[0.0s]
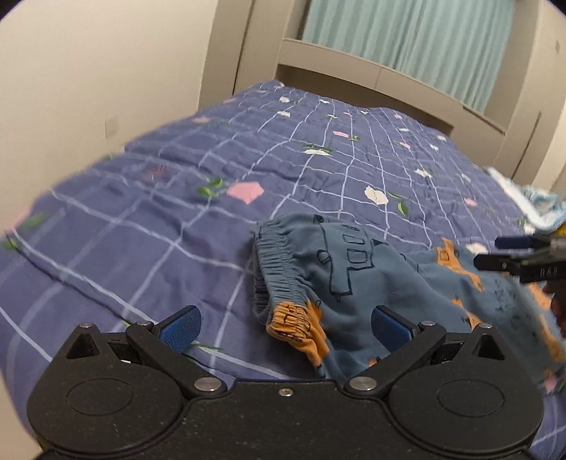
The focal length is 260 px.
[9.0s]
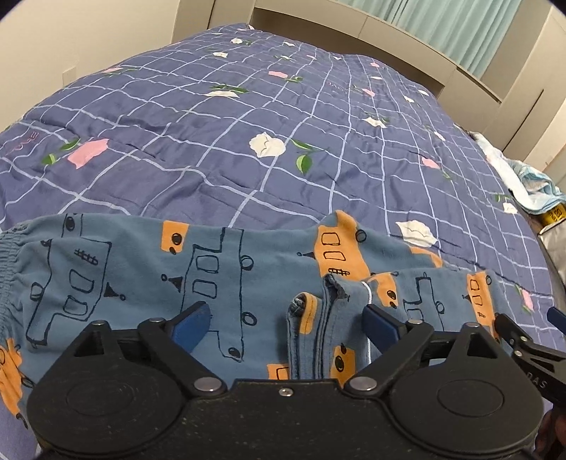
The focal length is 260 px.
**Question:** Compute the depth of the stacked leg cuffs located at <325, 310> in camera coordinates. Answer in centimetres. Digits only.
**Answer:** 15.0

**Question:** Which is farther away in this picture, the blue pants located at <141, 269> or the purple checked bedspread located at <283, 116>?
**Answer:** purple checked bedspread

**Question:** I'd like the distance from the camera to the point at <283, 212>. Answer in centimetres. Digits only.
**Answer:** 23.1

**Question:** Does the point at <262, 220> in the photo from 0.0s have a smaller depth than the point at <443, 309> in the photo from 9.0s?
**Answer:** no

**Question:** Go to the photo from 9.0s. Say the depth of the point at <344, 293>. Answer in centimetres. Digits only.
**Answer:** 15.3

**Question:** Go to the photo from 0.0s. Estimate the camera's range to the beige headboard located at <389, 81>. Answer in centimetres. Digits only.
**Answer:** 149.5

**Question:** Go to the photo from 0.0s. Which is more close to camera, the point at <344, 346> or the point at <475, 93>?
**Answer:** point at <344, 346>

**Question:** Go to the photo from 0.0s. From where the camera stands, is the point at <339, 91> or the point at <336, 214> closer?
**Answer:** point at <336, 214>

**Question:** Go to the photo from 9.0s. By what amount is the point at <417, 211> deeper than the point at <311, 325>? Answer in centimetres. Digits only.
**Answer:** 14.0

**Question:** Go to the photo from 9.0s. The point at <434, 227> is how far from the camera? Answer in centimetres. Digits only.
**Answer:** 27.7

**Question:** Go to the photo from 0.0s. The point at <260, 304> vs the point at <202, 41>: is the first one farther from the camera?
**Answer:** no

